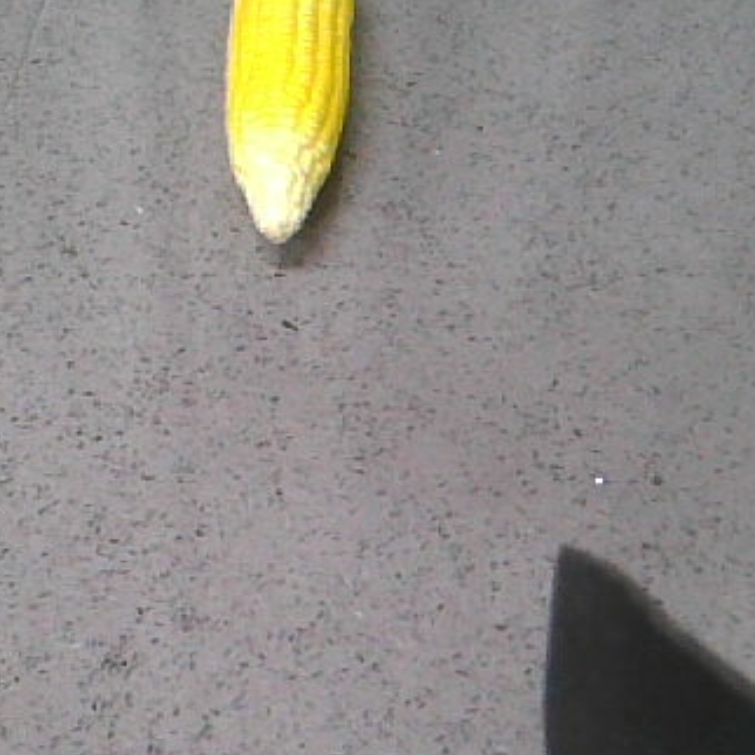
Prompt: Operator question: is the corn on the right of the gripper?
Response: yes

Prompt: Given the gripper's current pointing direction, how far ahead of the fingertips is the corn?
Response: about 33.6 cm

